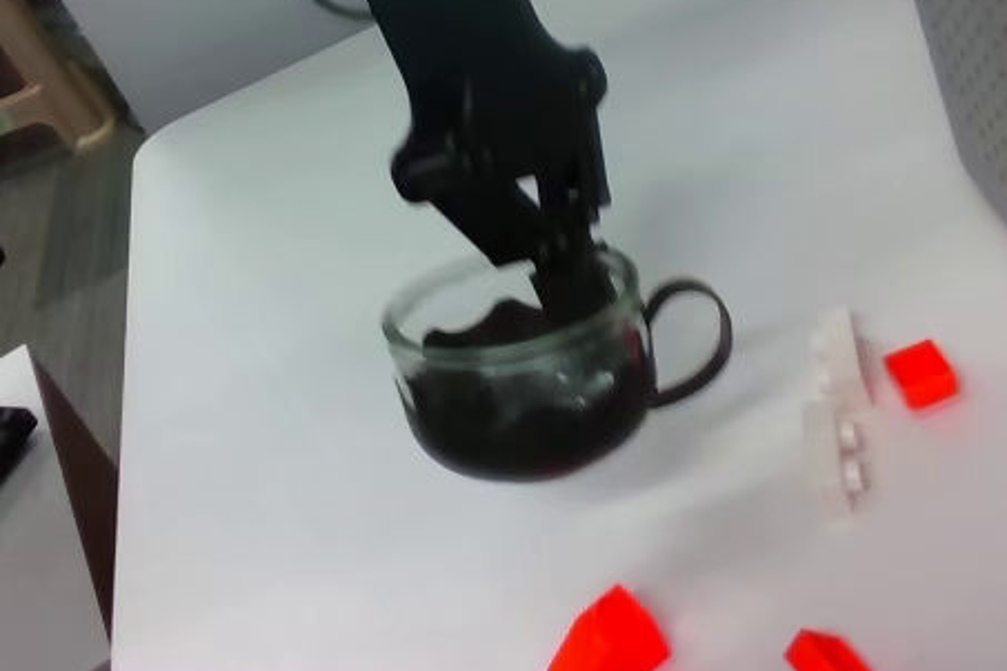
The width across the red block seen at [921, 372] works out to 1.5 centimeters.
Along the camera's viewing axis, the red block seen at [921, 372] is 40.3 centimeters out.
